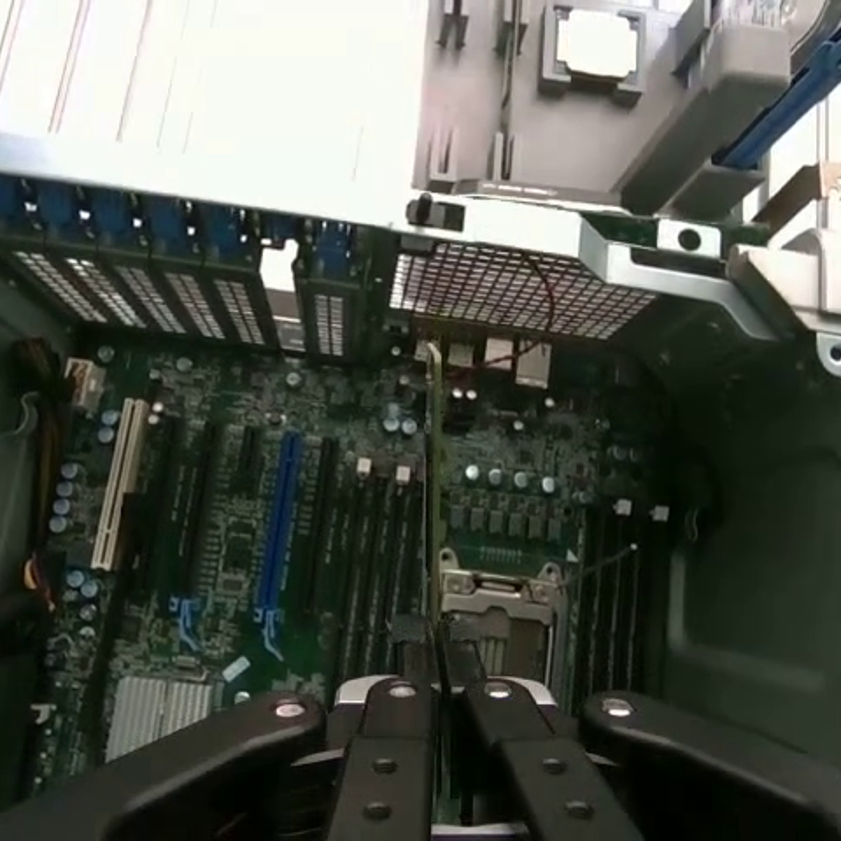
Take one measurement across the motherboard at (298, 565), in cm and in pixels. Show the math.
True size ≈ 30.1 cm
Endpoints: (52, 561), (640, 572)
Apparent size = √((640 − 52)² + (572 − 561)²) = 588 px
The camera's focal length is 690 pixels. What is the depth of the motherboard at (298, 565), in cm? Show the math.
Depth = focal length × true size / apparent size = 690 × 30.1 / 588 = 35.3 cm
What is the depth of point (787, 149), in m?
0.446
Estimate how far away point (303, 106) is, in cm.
42.3
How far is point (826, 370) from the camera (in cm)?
23.8
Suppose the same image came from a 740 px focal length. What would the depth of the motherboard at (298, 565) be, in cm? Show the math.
Depth = focal length × true size / apparent size = 740 × 30.1 / 588 = 37.9 cm
